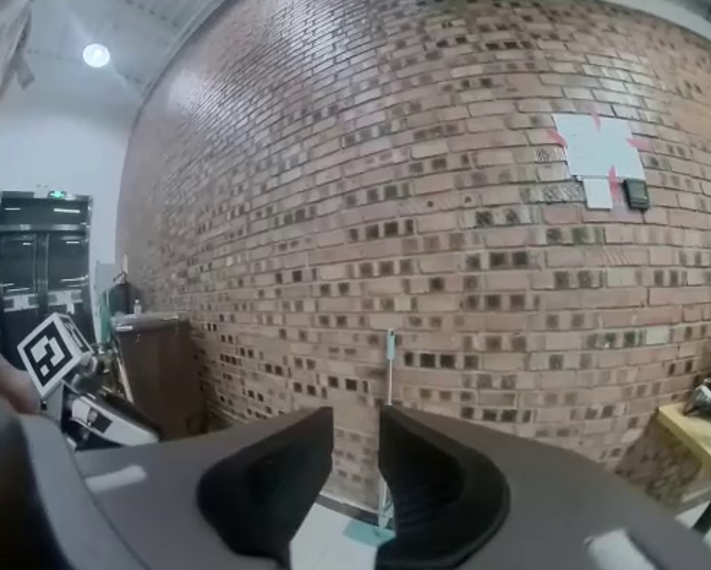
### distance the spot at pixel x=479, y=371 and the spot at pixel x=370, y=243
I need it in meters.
roughly 0.532 meters

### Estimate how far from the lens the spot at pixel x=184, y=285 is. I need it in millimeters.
roughly 1343 millimeters

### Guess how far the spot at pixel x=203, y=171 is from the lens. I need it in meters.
roughly 1.208 meters

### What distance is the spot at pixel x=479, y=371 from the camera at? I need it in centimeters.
roughly 58.0 centimeters

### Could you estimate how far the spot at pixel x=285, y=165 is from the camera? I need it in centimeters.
roughly 88.0 centimeters

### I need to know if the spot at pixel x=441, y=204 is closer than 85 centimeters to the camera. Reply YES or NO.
YES

